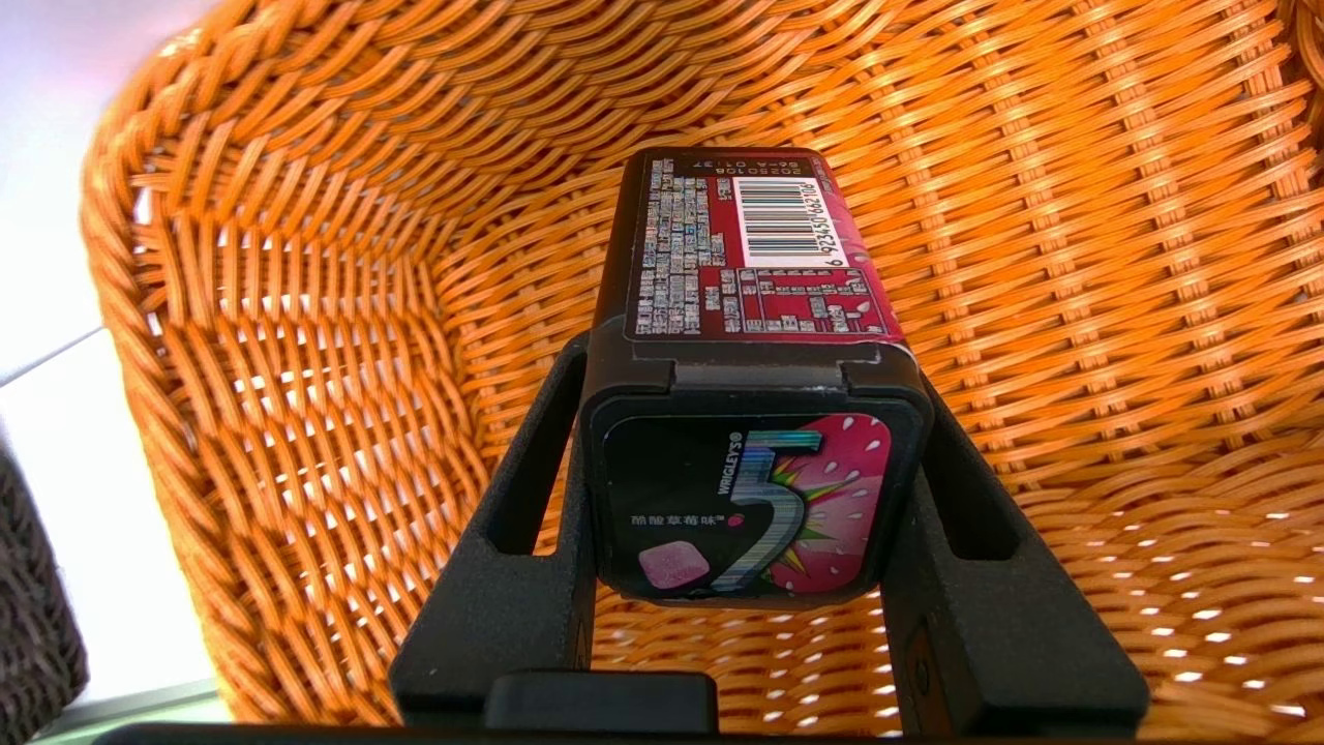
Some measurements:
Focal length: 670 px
So if the black gum box at x=756, y=415 were to go to where the brown basket at x=356, y=156 is, what's that move in the camera's left/right, up/down and forward/back? In cm, please. Positive means right and up and forward. -9.1, 6.2, 10.1
Does the black gum box at x=756, y=415 have a width smaller than 8.4 cm? yes
